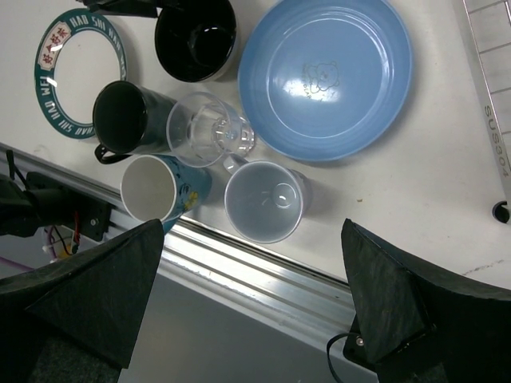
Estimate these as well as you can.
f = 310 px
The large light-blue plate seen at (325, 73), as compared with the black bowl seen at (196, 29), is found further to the right in the image.
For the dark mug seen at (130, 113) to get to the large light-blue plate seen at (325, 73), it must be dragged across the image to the right.
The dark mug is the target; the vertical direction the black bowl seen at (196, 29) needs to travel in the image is down.
